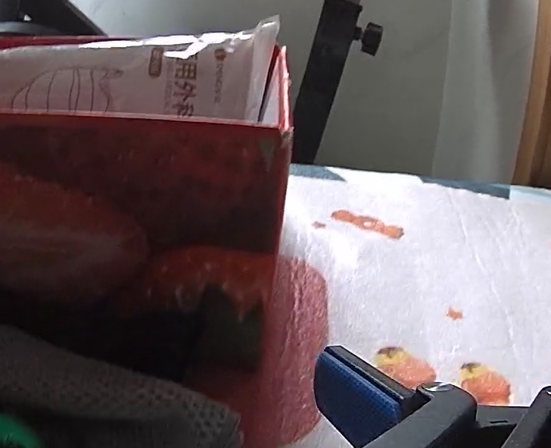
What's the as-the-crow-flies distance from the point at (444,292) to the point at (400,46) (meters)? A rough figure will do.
0.90 meters.
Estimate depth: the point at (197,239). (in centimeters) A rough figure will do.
25 centimeters.
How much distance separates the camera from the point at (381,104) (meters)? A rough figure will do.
1.21 meters.
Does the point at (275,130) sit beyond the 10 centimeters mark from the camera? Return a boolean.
True
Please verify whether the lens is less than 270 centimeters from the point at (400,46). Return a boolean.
True
